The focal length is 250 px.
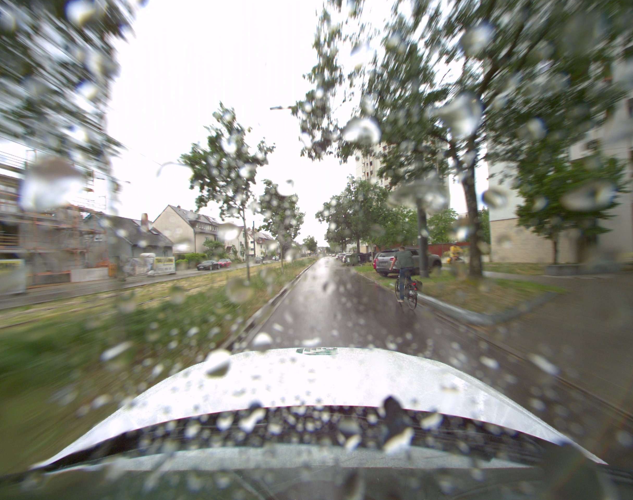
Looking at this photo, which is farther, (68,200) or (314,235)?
(314,235)

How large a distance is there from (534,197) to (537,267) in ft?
12.7

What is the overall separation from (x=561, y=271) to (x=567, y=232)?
6405 mm

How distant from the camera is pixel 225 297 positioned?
6638mm

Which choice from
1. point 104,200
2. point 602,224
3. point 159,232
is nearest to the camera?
point 602,224

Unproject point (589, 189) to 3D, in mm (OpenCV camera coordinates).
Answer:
(10667, -2342, 10074)

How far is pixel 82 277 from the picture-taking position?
20407mm

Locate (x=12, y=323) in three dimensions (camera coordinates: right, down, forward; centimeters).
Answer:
(-859, 205, 700)

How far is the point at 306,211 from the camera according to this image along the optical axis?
2185cm

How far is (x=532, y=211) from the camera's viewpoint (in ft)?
40.5

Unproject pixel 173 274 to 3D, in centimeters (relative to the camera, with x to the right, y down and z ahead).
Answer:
(-1558, 267, 2723)

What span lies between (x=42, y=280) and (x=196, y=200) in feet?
82.7

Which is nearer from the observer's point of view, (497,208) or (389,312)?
(389,312)

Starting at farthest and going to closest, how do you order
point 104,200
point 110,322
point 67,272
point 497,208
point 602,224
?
point 104,200 → point 67,272 → point 497,208 → point 602,224 → point 110,322

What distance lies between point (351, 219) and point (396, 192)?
18687mm

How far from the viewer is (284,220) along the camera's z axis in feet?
54.3

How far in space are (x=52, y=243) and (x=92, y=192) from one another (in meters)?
5.87

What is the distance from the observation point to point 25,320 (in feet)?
24.0

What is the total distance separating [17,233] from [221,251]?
29763mm

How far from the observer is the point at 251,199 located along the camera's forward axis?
368 inches

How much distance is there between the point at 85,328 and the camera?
379 centimetres

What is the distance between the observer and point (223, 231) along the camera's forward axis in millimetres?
60795

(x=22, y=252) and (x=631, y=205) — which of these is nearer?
(x=631, y=205)
